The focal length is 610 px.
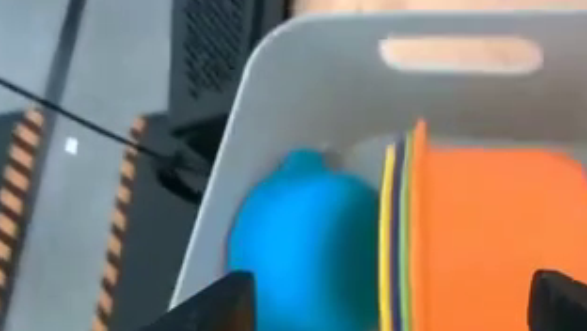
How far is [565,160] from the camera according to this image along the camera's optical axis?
0.602 feet

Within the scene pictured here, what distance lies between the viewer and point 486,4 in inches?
11.14

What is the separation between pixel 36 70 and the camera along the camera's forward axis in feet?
5.750

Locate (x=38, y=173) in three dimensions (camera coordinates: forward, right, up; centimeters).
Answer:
(157.8, -63.7, -2.4)

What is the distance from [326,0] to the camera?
32.5 centimetres

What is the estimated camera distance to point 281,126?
9.39 inches

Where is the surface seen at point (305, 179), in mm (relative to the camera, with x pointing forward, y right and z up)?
(217, 5, -5)

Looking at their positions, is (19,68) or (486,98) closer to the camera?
(486,98)

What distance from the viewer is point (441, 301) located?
0.530ft

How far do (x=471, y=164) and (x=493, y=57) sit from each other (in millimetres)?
104

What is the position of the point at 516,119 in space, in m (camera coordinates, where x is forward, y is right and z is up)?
(0.239, 0.089, 0.018)

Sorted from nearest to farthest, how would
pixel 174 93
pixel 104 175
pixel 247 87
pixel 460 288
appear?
1. pixel 460 288
2. pixel 247 87
3. pixel 174 93
4. pixel 104 175

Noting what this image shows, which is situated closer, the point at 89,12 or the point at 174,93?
the point at 174,93

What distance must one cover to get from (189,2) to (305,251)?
0.646m

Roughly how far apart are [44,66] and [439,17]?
67.83 inches

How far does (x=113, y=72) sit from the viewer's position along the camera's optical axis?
1.622 metres

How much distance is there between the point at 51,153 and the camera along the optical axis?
1589mm

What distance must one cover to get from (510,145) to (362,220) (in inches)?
3.33

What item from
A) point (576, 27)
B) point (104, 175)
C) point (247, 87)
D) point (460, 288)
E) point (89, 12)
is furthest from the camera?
point (89, 12)

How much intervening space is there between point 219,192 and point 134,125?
1.358m

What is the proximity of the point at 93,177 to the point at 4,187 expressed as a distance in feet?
0.929

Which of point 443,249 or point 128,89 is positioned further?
point 128,89

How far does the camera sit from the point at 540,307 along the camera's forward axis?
0.321 ft
